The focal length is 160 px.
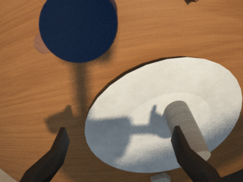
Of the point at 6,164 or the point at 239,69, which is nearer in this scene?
the point at 239,69

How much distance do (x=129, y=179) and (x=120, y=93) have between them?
28.6 cm

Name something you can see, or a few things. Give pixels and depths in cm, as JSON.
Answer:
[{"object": "plate", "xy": [141, 104], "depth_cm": 20.3}, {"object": "cylinder", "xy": [78, 27], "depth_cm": 7.2}, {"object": "coin", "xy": [40, 45], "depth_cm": 15.2}, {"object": "charger", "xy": [160, 178], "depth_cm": 32.7}]

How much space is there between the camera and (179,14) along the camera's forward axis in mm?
140

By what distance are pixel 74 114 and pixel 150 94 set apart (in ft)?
0.362

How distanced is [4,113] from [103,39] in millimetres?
246

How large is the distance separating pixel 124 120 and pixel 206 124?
143 millimetres

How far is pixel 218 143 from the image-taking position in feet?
0.832

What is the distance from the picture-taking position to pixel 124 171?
1.061 feet

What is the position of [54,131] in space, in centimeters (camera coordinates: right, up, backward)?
(-11.1, -6.7, -23.7)

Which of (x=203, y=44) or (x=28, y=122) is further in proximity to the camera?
(x=28, y=122)

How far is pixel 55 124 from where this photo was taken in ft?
0.748

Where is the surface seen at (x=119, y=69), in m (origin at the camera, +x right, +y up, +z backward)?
(-0.002, 0.024, -0.177)

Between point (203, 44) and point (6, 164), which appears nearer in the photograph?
point (203, 44)

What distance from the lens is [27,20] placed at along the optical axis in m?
0.136

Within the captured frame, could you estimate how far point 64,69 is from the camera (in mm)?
174

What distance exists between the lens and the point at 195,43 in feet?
0.520

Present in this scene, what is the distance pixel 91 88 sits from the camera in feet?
0.626
